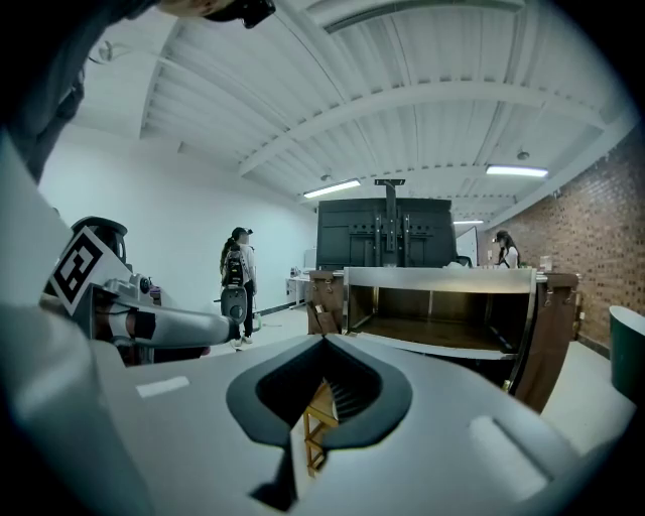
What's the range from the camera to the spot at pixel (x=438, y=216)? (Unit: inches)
41.2 inches
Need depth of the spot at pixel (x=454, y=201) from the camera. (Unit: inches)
119.6 inches
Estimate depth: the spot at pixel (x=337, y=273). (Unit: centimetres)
69.2 centimetres
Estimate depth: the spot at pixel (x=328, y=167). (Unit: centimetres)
246.8 centimetres
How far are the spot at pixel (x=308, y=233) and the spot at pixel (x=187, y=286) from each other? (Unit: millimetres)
2811 millimetres
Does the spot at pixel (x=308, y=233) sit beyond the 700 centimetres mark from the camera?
no
